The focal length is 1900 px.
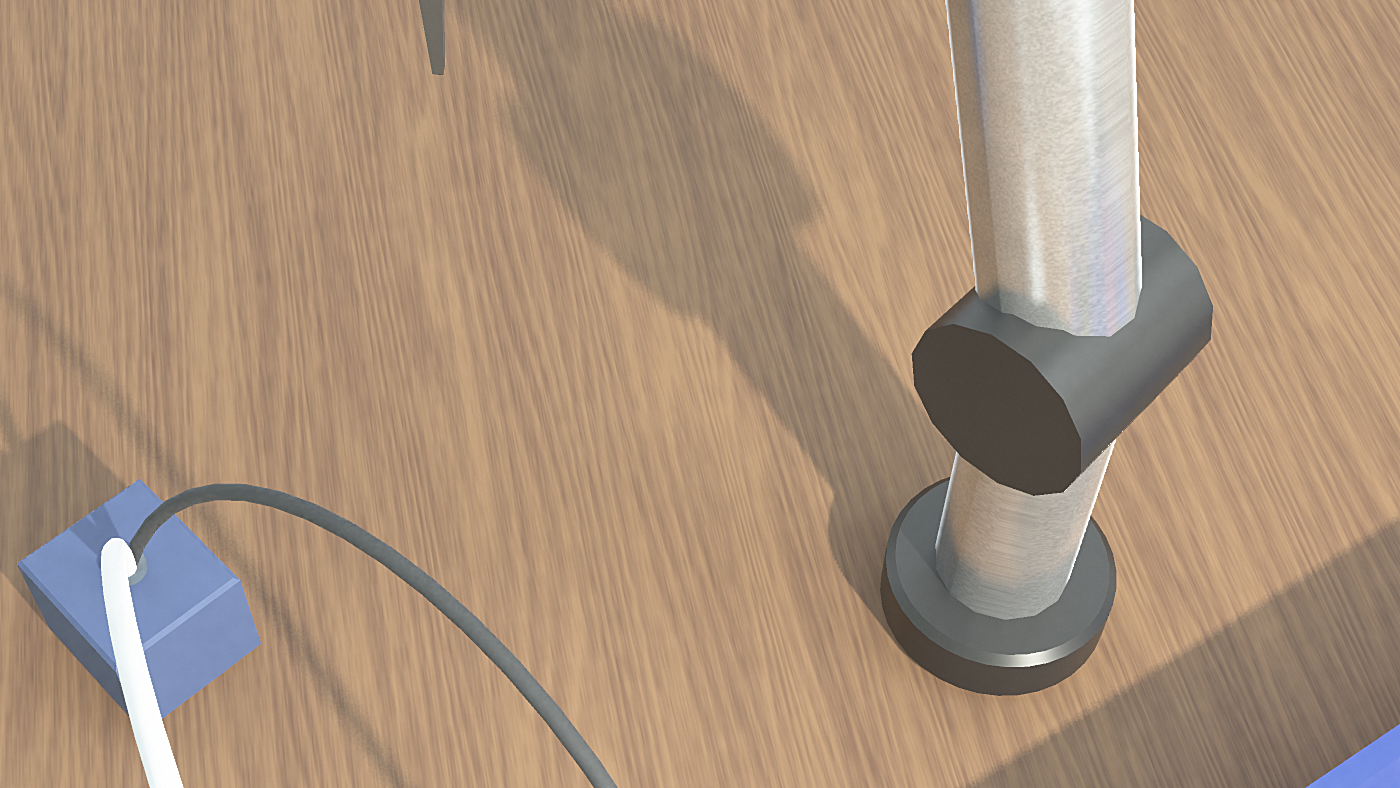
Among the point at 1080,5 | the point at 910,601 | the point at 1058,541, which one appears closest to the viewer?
the point at 1080,5

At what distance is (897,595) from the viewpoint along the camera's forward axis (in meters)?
0.87

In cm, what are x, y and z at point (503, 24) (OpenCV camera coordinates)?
(-11.8, -22.2, 114.2)

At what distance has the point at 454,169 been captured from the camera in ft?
3.51

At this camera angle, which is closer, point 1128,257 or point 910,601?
point 1128,257

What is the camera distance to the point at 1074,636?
2.812 feet

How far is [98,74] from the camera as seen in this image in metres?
1.11

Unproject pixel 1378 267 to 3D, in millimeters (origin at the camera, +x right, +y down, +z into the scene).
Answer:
(371, -69, 1041)

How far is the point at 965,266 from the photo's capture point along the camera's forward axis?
1.03 metres

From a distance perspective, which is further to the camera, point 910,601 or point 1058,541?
point 910,601

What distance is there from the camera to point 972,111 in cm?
66.0

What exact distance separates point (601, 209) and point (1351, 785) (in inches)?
19.66

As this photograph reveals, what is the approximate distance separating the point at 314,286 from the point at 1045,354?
461 mm

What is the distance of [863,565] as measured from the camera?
919 millimetres

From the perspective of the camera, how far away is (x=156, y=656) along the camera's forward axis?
82.6cm

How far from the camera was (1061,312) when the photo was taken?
0.70m

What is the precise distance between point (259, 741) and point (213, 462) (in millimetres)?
158

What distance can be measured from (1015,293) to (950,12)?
0.375 ft

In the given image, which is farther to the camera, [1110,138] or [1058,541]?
[1058,541]

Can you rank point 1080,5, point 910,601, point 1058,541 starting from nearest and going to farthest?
point 1080,5
point 1058,541
point 910,601

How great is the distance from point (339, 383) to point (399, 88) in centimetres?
21.6

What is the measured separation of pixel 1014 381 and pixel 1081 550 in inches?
7.82

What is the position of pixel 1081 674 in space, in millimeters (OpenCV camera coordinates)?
(177, 130, 885)
